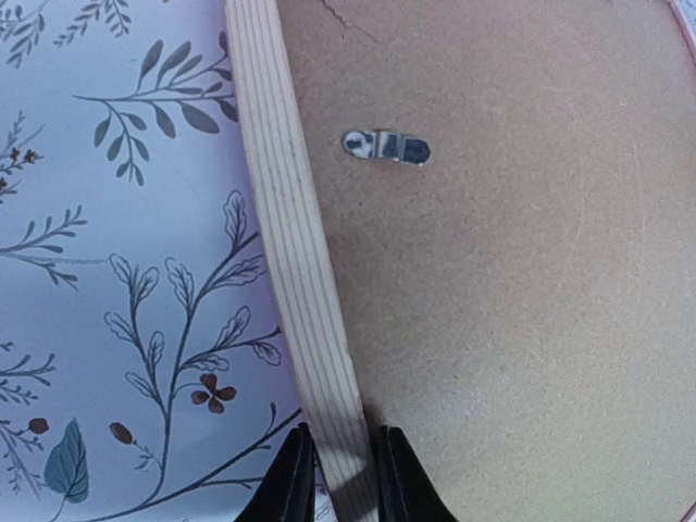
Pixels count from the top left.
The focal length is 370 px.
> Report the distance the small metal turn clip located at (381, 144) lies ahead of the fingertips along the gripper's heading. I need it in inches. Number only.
1.6
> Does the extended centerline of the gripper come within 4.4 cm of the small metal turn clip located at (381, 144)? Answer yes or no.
no
